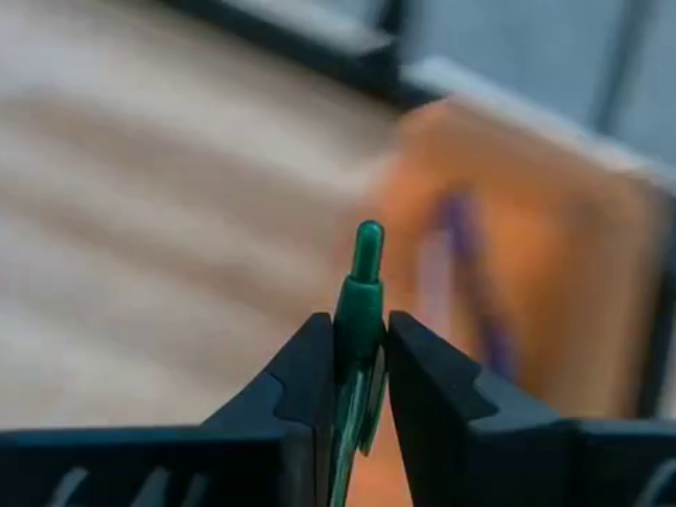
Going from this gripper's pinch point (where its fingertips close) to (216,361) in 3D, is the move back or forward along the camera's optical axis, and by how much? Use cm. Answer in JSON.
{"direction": "forward", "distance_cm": 12.7}

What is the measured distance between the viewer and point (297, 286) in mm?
249

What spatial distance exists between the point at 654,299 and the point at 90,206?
0.32 meters

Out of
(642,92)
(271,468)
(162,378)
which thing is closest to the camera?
(271,468)

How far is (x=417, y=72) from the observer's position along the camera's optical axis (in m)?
0.28

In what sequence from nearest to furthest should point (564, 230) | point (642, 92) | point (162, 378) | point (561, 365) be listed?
point (162, 378)
point (561, 365)
point (564, 230)
point (642, 92)

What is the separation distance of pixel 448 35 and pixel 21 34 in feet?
0.82

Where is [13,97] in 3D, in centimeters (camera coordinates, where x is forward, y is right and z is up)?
(23.9, -17.6, 8.4)

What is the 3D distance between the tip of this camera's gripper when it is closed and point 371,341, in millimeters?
10

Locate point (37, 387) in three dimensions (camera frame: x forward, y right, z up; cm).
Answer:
(22.0, -15.0, -6.7)

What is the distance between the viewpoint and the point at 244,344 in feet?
0.79

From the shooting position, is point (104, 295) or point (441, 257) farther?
point (441, 257)

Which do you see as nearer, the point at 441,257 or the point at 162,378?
the point at 162,378

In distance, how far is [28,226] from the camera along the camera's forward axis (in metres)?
0.23

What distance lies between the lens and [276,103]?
26.3 cm

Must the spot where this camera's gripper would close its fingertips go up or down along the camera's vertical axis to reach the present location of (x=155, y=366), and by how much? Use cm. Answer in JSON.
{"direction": "down", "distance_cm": 4.0}

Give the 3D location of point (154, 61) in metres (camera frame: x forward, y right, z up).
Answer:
(0.255, -0.105, 0.109)

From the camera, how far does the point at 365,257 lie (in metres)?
0.10

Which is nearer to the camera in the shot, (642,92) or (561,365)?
(561,365)

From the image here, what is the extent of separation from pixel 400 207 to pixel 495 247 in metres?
0.06

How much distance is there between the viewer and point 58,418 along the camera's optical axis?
0.22 m

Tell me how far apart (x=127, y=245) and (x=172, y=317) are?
0.04 meters

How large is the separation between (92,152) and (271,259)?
11.3 centimetres

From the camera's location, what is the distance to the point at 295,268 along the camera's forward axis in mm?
251

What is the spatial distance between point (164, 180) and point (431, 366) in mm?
210

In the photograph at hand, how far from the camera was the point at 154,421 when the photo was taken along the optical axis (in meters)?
0.23

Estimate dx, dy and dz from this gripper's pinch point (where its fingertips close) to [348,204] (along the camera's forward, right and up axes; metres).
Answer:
(0.152, -0.001, 0.046)
